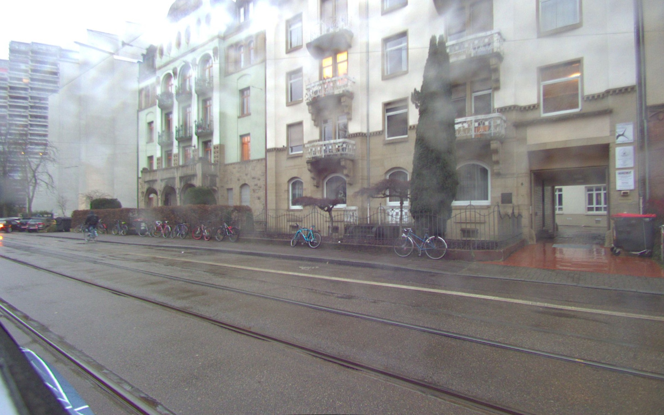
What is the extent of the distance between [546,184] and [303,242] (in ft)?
50.6

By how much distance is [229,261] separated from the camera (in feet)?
37.0

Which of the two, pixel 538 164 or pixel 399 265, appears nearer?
pixel 399 265

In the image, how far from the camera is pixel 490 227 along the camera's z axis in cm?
1526

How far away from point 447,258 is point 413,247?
1.13 metres

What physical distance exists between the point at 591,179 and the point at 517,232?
11.1m

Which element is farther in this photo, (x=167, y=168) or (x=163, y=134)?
(x=163, y=134)

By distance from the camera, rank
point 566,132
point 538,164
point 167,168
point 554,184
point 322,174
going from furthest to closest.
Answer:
point 167,168
point 554,184
point 322,174
point 538,164
point 566,132

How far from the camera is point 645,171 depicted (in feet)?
40.9

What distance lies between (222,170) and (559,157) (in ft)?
72.6

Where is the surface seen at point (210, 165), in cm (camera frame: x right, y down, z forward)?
(-899, -307, 2670)

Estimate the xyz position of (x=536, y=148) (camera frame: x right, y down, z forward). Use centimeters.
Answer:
(871, -232, 1430)

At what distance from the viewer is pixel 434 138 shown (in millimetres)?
11566

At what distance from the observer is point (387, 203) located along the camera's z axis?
19026mm

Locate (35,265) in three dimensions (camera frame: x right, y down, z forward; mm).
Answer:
(-8919, 1773, 10564)

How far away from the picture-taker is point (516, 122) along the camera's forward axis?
48.4ft

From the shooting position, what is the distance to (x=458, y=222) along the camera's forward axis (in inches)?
629

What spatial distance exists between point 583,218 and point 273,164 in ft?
96.9

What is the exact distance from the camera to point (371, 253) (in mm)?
12286

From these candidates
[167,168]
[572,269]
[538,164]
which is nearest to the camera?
[572,269]

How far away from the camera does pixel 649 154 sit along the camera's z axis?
40.6 feet

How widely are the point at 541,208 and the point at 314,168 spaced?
496 inches

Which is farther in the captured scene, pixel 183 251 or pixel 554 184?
pixel 554 184
